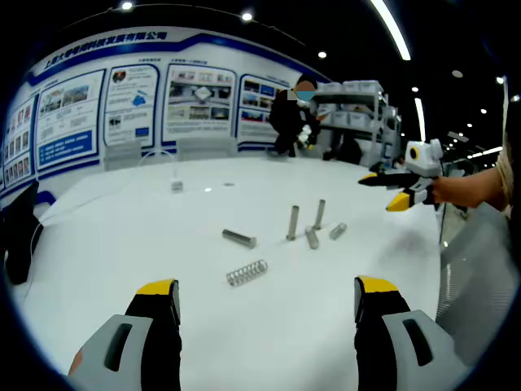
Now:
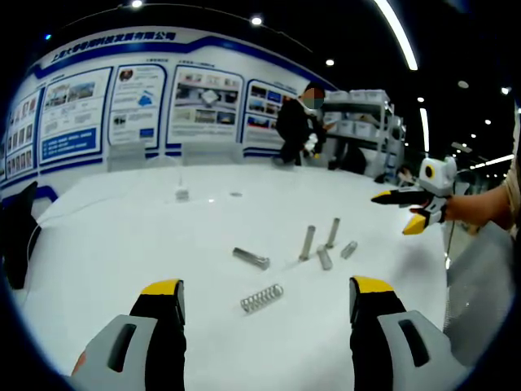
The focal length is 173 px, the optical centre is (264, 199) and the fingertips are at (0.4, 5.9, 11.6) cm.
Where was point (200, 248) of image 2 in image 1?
[192, 232]
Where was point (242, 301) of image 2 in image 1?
[228, 275]
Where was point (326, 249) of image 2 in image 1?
[313, 230]
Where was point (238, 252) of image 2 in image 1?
[227, 233]
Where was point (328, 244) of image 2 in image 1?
[316, 226]
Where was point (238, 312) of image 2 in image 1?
[226, 285]
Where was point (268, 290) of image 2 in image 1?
[253, 265]
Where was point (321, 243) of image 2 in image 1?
[309, 225]
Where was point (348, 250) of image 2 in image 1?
[336, 231]
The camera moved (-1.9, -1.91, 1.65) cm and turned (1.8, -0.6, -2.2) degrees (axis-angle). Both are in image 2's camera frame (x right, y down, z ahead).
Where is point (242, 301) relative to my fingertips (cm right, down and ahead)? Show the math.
Match in image 1: (228, 275)
Lens distortion: too large to triangulate
Estimated depth ~ 16.6 cm
Right of the camera ~ -2.4 cm
Down from the camera ~ 11.2 cm
From the fingertips = (right, down, depth) - fingertips = (-2.4, 11.2, 16.6) - (0.4, 5.9, 11.6) = (-2.8, 5.3, 5.0) cm
Is that point where the fingertips would close? no
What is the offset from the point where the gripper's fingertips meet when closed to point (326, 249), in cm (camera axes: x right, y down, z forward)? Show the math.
Match in image 1: (313, 230)
Lens distortion: too large to triangulate
Estimated depth ~ 28.2 cm
Right of the camera ~ 10.8 cm
Down from the camera ~ 8.8 cm
From the fingertips = (right, down, depth) - fingertips = (10.8, 8.8, 28.2) - (0.4, 5.9, 11.6) = (10.4, 2.9, 16.6) cm
Is that point where the fingertips would close? no
